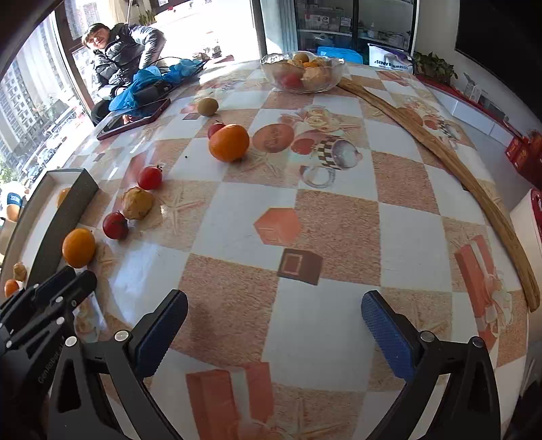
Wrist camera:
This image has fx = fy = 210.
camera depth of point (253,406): 0.085 meters
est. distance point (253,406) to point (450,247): 0.173 meters
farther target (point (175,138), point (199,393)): Point (175,138)
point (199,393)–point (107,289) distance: 0.108 meters
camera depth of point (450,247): 0.119 meters
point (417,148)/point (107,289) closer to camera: Point (107,289)
